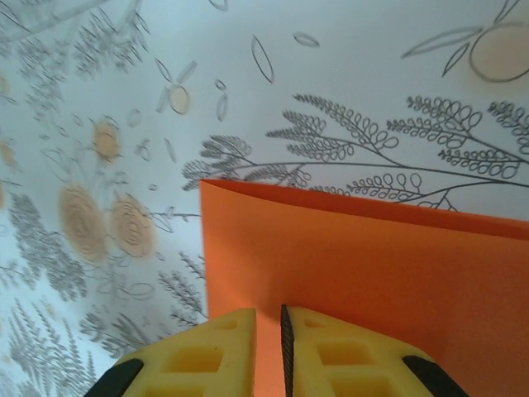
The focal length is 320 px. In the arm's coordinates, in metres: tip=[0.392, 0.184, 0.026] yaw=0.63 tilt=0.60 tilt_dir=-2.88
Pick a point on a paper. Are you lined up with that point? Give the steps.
Paper: pixel (372, 257)
Where the gripper would land if it went straight down: (282, 310)
Error right in the picture ≈ 0.026 m
Error up in the picture ≈ 0.022 m
Picture right, in the arm's axes = (cos(yaw), sin(yaw)) = (cos(0.63), sin(0.63)) = (0.808, 0.589)
Picture up, in the arm's axes = (-sin(yaw), cos(yaw)) = (-0.589, 0.808)
Move = error right × picture right + error up × picture up = 0.026 × (0.808, 0.589) + 0.022 × (-0.589, 0.808) = (0.008, 0.033) m
New position = tip + move = (0.392, 0.184) + (0.008, 0.033) = (0.400, 0.217) m
Length of the move = √(0.008² + 0.033²) = 0.034 m
Lined up (within 0.02 m)? 0.034 ≥ 0.02, so no
